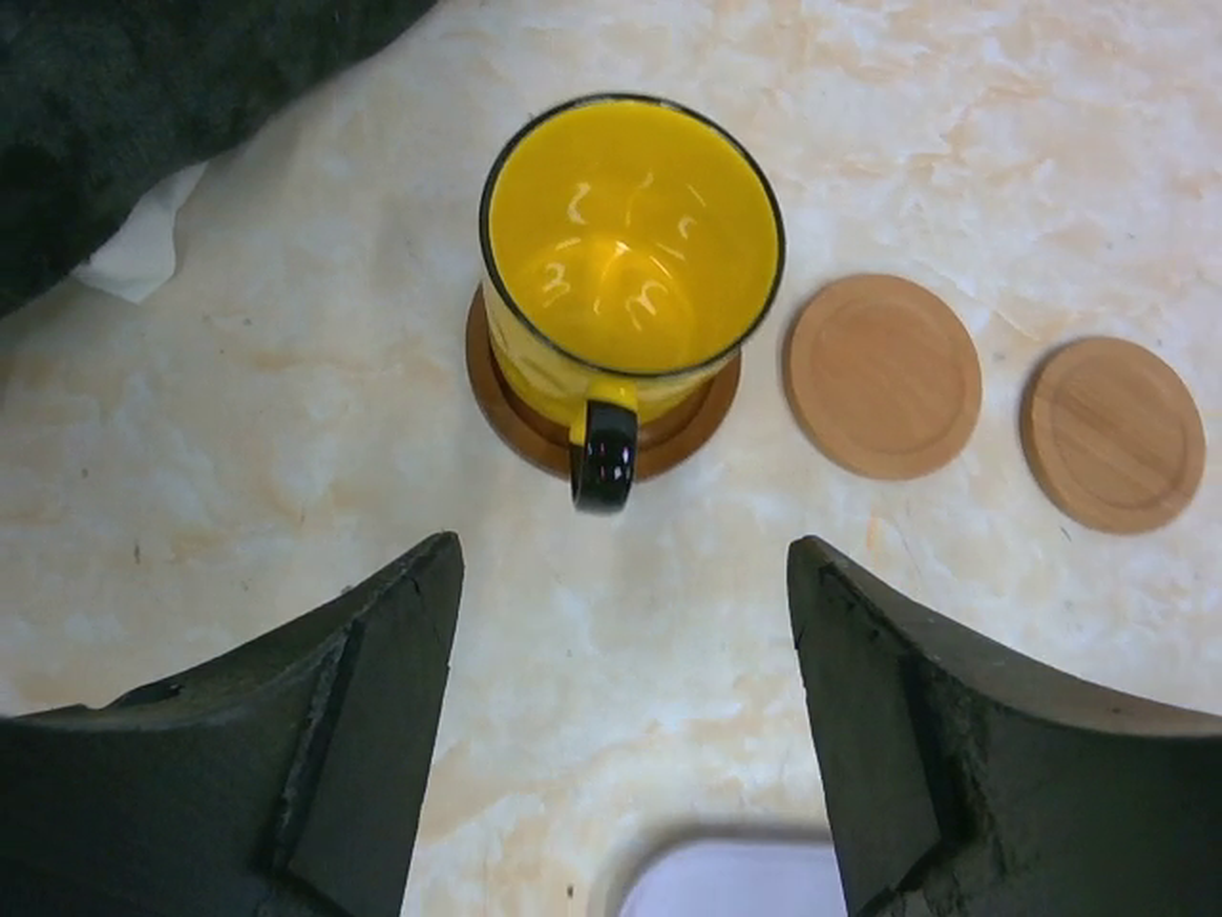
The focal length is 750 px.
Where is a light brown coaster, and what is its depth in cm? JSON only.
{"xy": [1114, 434], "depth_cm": 32.9}
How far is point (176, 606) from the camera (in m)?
0.26
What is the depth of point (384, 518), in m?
0.28
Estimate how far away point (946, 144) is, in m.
0.35
